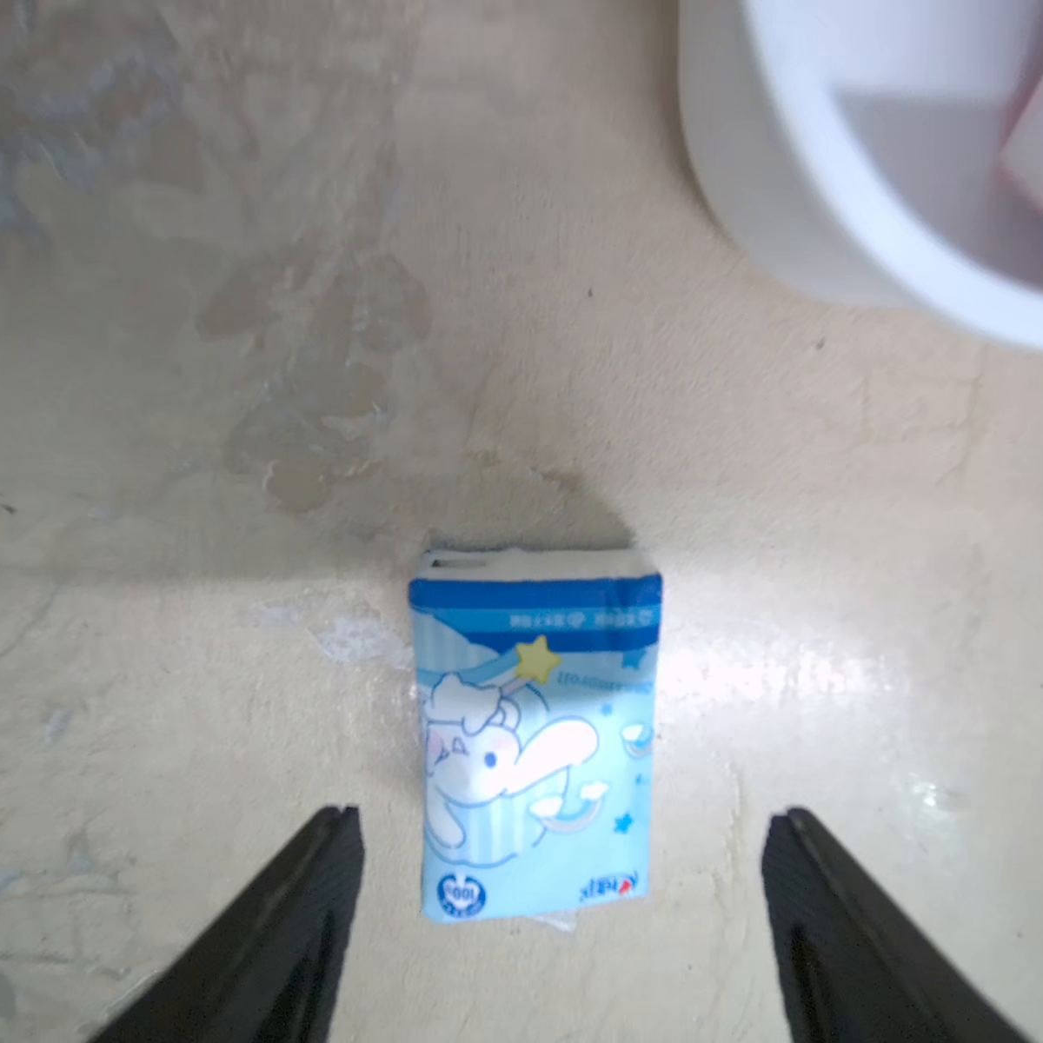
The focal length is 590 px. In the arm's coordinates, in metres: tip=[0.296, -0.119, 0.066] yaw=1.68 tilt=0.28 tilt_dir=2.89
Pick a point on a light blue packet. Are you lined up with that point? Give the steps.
Light blue packet: pixel (537, 741)
Going straight down, the gripper lands at: (558, 752)
Gap right in the image ≈ -0.004 m
Gap up in the image ≈ 0.002 m
Image right, in the arm's axes = (cos(yaw), sin(yaw)) = (cos(1.68), sin(1.68)) = (-0.109, 0.994)
Image up, in the arm's axes = (-sin(yaw), cos(yaw)) = (-0.994, -0.109)
Move = gap right × image right + gap up × image up = -0.004 × (-0.109, 0.994) + 0.002 × (-0.994, -0.109) = (-0.002, -0.004) m
New position = tip + move = (0.296, -0.119) + (-0.002, -0.004) = (0.294, -0.123) m
Length of the move = √((-0.002)² + (-0.004)²) = 0.004 m
Lined up (within 0.02 m)? 0.004 < 0.02, so yes
